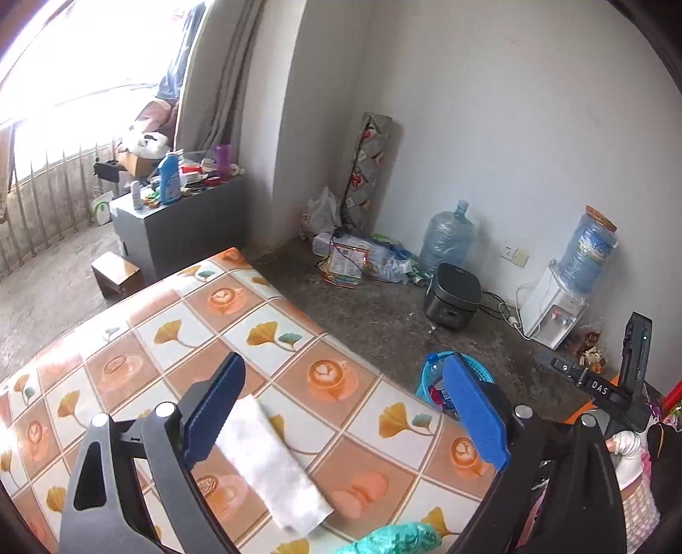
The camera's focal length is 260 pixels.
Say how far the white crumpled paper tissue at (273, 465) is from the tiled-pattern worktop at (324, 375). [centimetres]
12.8 centimetres
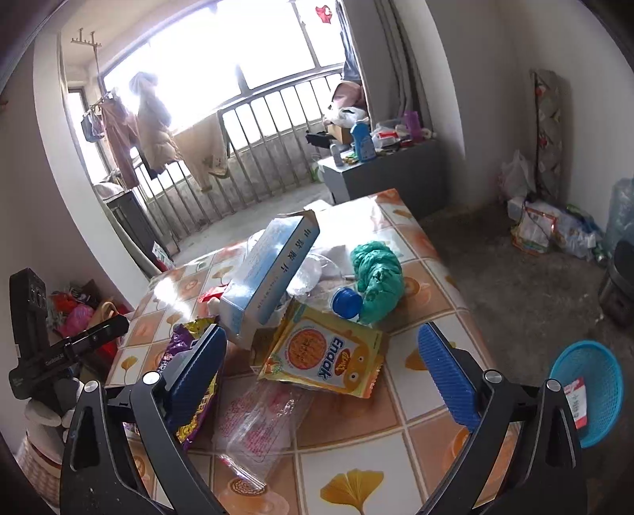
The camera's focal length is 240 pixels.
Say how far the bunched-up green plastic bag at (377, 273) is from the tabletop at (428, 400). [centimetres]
13.8 centimetres
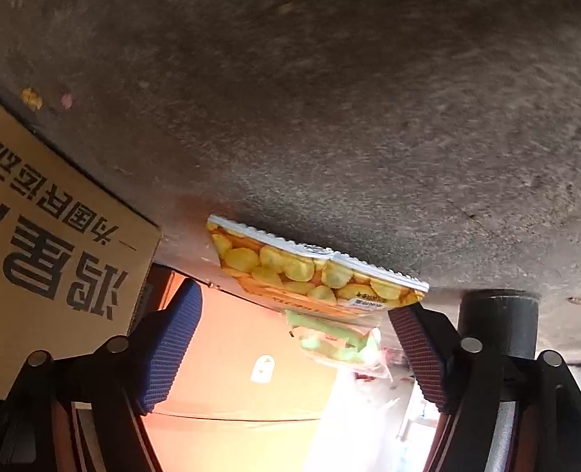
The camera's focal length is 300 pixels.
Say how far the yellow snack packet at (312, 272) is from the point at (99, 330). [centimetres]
13.9 centimetres
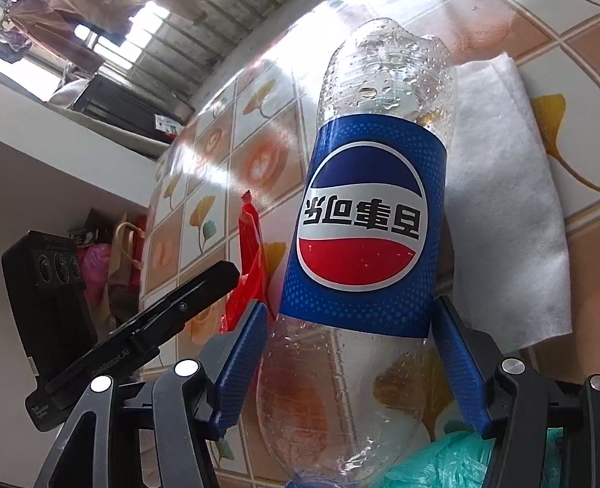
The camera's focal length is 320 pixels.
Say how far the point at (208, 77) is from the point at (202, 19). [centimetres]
50.6 centimetres
